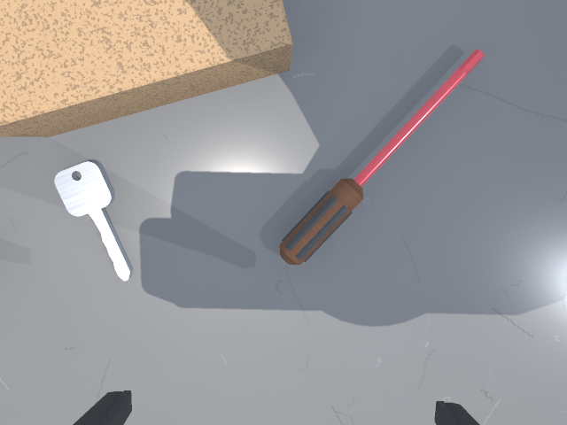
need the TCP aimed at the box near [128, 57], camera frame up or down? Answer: Up
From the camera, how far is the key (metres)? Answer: 0.171 m
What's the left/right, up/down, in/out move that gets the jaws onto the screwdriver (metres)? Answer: Right 0.026 m; up 0.058 m; forward 0.051 m
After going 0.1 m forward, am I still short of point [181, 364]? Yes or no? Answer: No
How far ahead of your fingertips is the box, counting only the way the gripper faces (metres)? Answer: 0.013 m
